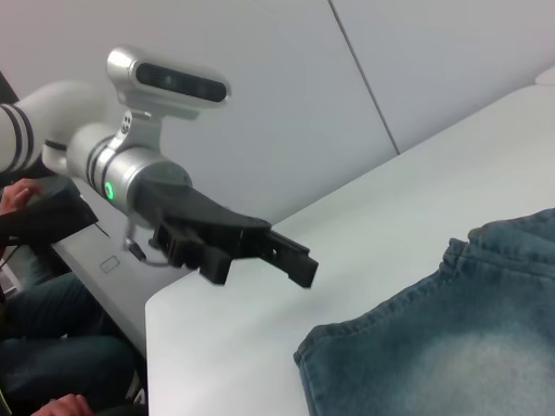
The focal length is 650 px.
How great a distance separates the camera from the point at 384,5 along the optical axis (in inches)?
33.41

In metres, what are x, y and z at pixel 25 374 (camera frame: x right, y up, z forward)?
(-0.538, -0.356, 1.409)

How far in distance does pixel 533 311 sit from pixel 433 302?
8.8 centimetres

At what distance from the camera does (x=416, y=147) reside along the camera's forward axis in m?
0.888

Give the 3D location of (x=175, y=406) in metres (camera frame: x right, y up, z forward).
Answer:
(-0.090, -0.175, 0.578)

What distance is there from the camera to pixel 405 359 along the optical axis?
1.544ft

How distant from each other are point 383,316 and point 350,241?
19.0cm

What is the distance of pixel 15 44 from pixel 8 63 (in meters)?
0.023

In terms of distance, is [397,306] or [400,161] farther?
[400,161]

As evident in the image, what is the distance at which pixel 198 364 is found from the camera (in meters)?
0.626

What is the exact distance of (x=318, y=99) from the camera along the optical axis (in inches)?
34.03

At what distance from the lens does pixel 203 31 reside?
80.7 cm

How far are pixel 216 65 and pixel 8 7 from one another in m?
0.243

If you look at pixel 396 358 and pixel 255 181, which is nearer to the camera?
pixel 396 358

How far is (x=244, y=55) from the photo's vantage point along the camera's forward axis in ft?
2.712

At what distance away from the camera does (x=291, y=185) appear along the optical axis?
89.1cm

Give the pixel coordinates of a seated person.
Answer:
(1, 368)

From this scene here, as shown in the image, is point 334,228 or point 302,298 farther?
point 334,228
